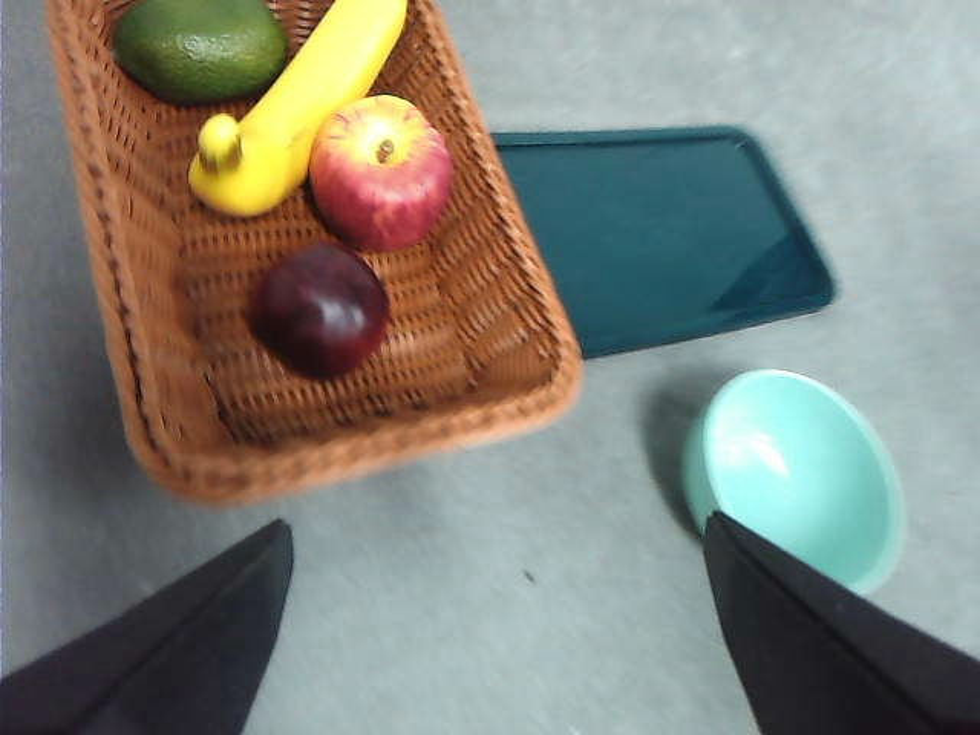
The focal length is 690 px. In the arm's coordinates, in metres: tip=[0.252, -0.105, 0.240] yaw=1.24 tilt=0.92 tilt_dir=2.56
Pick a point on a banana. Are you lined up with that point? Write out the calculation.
Banana: at (299, 100)
Spot straight below the gripper: (349, 676)
Error right in the image ~ -0.061 m
Error up in the image ~ 0.253 m
Image right, in the arm's axes = (cos(yaw), sin(yaw)) = (cos(1.24), sin(1.24)) = (0.325, 0.946)
Image up, in the arm's axes = (-sin(yaw), cos(yaw)) = (-0.946, 0.325)
Move = error right * image right + error up * image up = -0.061 * (0.325, 0.946) + 0.253 * (-0.946, 0.325) = (-0.259, 0.025) m
New position = tip + move = (0.252, -0.105) + (-0.259, 0.025) = (-0.007, -0.080) m
Distance to move = sqrt((-0.259)**2 + 0.025**2) = 0.260 m
Lined up (within 0.02 m)? 0.260 >= 0.02, so no
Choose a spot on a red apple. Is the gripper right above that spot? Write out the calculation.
Red apple: at (380, 172)
Spot straight below the gripper: (349, 676)
Error right in the image ~ -0.018 m (measured parallel to the ground, though from here the point appears right of the landing spot)
Error up in the image ~ 0.207 m
Image right, in the arm's axes = (cos(yaw), sin(yaw)) = (cos(1.24), sin(1.24)) = (0.325, 0.946)
Image up, in the arm's axes = (-sin(yaw), cos(yaw)) = (-0.946, 0.325)
Move = error right * image right + error up * image up = -0.018 * (0.325, 0.946) + 0.207 * (-0.946, 0.325) = (-0.202, 0.050) m
New position = tip + move = (0.252, -0.105) + (-0.202, 0.050) = (0.050, -0.055) m
Distance to move = sqrt((-0.202)**2 + 0.050**2) = 0.208 m
Lined up (within 0.02 m)? 0.208 >= 0.02, so no
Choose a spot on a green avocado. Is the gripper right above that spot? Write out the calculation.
Green avocado: at (201, 46)
Spot straight below the gripper: (349, 676)
Error right in the image ~ -0.111 m
Error up in the image ~ 0.273 m
Image right, in the arm's axes = (cos(yaw), sin(yaw)) = (cos(1.24), sin(1.24)) = (0.325, 0.946)
Image up, in the arm's axes = (-sin(yaw), cos(yaw)) = (-0.946, 0.325)
Move = error right * image right + error up * image up = -0.111 * (0.325, 0.946) + 0.273 * (-0.946, 0.325) = (-0.294, -0.016) m
New position = tip + move = (0.252, -0.105) + (-0.294, -0.016) = (-0.042, -0.121) m
Distance to move = sqrt((-0.294)**2 + (-0.016)**2) = 0.294 m
Lined up (within 0.02 m)? 0.294 >= 0.02, so no
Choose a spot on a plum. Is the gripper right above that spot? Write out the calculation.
Plum: at (319, 311)
Spot straight below the gripper: (349, 676)
Error right in the image ~ -0.037 m
Error up in the image ~ 0.132 m
Image right, in the arm's axes = (cos(yaw), sin(yaw)) = (cos(1.24), sin(1.24)) = (0.325, 0.946)
Image up, in the arm's axes = (-sin(yaw), cos(yaw)) = (-0.946, 0.325)
Move = error right * image right + error up * image up = -0.037 * (0.325, 0.946) + 0.132 * (-0.946, 0.325) = (-0.137, 0.008) m
New position = tip + move = (0.252, -0.105) + (-0.137, 0.008) = (0.115, -0.097) m
Distance to move = sqrt((-0.137)**2 + 0.008**2) = 0.137 m
Lined up (within 0.02 m)? 0.137 >= 0.02, so no
